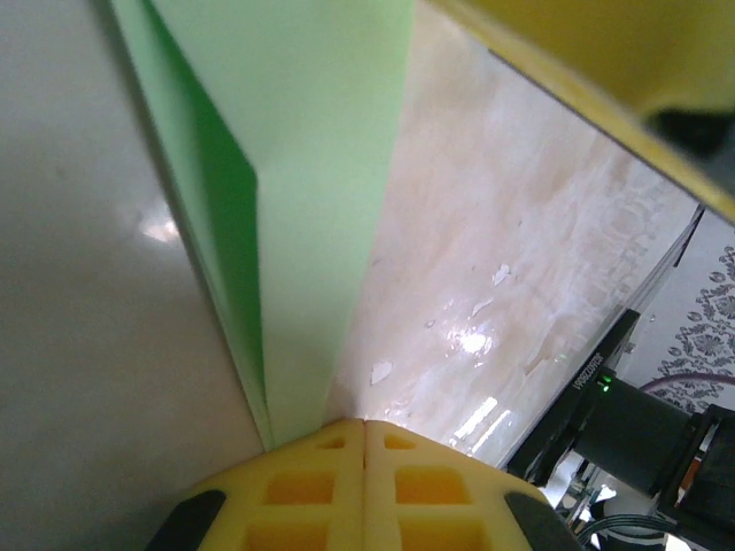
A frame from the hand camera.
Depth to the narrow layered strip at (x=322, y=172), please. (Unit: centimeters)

I'd estimate 5.8 centimeters.

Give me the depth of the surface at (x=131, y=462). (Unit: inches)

Estimated at 2.2 inches.

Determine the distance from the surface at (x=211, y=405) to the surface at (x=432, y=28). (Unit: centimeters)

Around 6.0 centimeters, point to point.

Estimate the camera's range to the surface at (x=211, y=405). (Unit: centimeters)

Depth: 6.1 centimeters.

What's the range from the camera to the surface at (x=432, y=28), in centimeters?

Close to 6.1 centimeters.

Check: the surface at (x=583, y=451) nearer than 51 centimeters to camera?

Yes.

